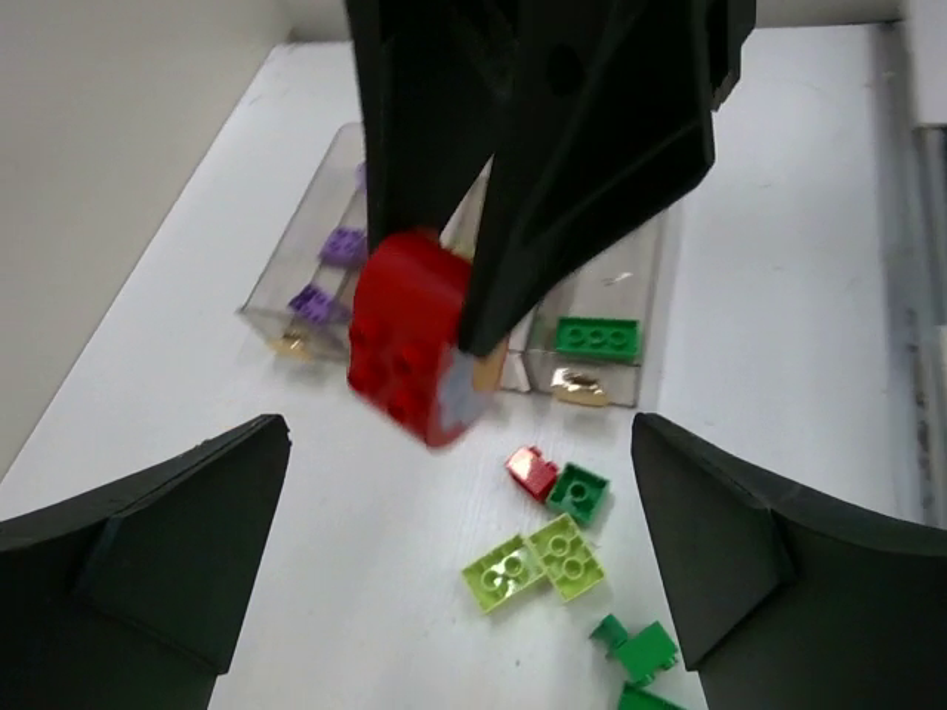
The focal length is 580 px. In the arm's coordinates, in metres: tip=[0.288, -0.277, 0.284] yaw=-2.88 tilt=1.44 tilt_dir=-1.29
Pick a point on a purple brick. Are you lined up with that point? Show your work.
Purple brick: at (346, 247)
Where the gripper would land if lowered vertically: (558, 600)
Gap right in the picture ≈ -0.166 m
Gap up in the picture ≈ 0.305 m
Picture right, in the arm's axes = (cos(yaw), sin(yaw)) = (cos(-2.88), sin(-2.88)) = (-0.966, -0.259)
Picture up, in the arm's axes = (-sin(yaw), cos(yaw)) = (0.259, -0.966)
Move = gap right * picture right + gap up * picture up = -0.166 * (-0.966, -0.259) + 0.305 * (0.259, -0.966) = (0.239, -0.252) m
New position = tip + move = (0.288, -0.277) + (0.239, -0.252) = (0.527, -0.529) m
Length of the move = sqrt(0.239^2 + (-0.252)^2) = 0.347 m
Lined up (within 0.02 m)? 0.347 >= 0.02, so no
